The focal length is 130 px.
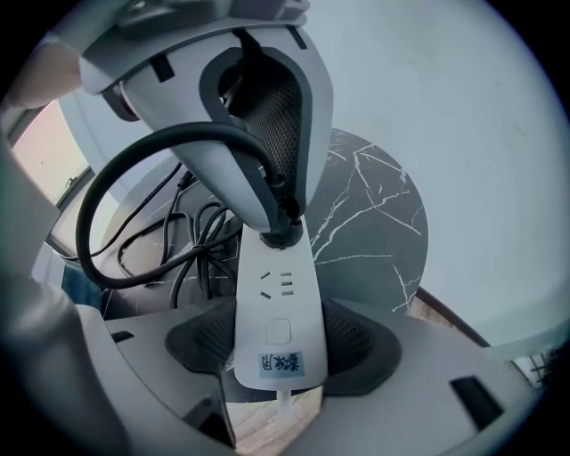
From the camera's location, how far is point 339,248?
128 millimetres

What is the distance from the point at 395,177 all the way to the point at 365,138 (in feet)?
0.94

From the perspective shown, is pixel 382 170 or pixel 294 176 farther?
pixel 382 170

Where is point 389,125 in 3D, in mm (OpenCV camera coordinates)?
(340, -342, 295)

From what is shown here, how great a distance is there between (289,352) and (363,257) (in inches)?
4.12

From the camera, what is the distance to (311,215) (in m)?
0.15

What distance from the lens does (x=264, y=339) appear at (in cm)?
6.8

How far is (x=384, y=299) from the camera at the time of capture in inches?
3.73

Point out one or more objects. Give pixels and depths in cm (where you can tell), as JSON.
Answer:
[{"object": "white power strip", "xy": [278, 298], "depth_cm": 8.3}, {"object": "black cord", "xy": [113, 167]}]

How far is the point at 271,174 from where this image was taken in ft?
0.20

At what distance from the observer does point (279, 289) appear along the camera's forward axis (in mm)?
87

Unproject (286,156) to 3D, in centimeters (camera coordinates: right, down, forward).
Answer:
(0.1, -4.0, 6.6)

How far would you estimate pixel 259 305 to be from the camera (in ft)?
0.27

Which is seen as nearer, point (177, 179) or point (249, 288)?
point (249, 288)

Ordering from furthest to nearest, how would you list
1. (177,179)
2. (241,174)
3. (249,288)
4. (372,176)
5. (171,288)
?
1. (177,179)
2. (372,176)
3. (171,288)
4. (249,288)
5. (241,174)

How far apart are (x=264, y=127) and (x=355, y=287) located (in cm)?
13.9

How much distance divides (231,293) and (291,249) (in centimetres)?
7.0

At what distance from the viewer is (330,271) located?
0.12 meters
